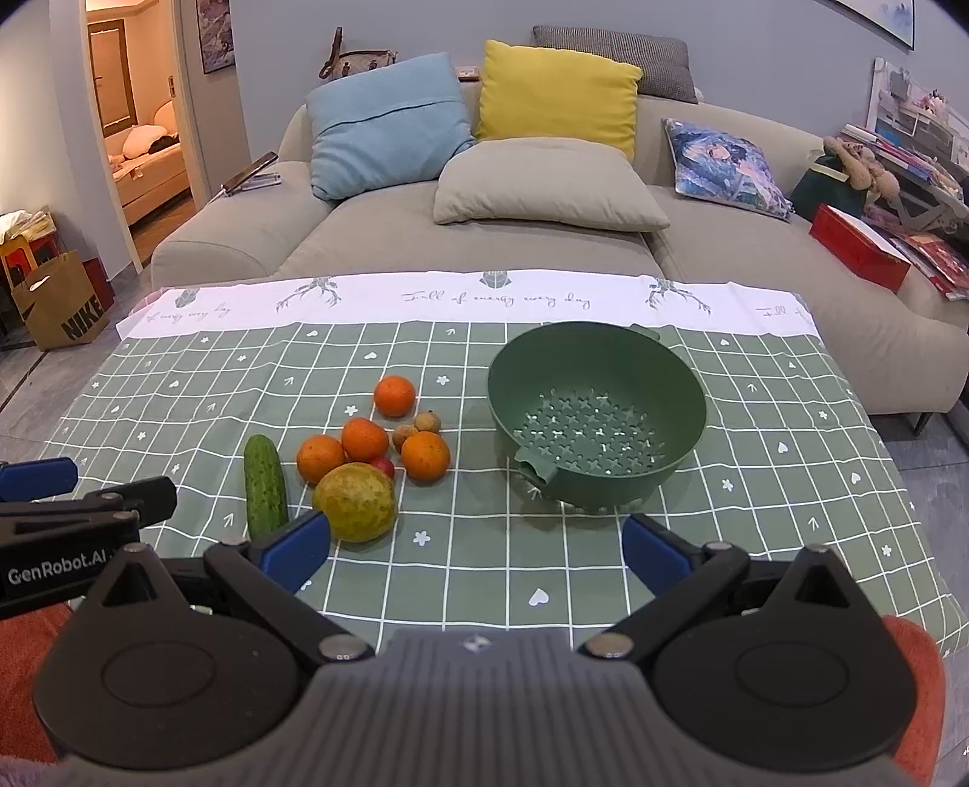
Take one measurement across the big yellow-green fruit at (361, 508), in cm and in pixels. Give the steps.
Actual size ≈ 6.2 cm
Edges: (337, 467), (377, 536)
Size in pixels = √((377 − 337)² + (536 − 467)²) = 80 px
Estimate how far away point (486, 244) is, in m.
0.75
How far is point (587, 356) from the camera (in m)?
0.46
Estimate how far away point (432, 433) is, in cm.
40.4
